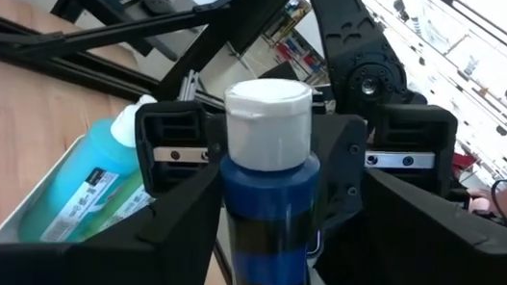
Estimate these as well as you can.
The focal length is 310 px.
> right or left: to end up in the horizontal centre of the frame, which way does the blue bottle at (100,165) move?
Right
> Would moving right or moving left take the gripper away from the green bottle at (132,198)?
Right
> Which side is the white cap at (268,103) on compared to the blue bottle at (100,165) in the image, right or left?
Right
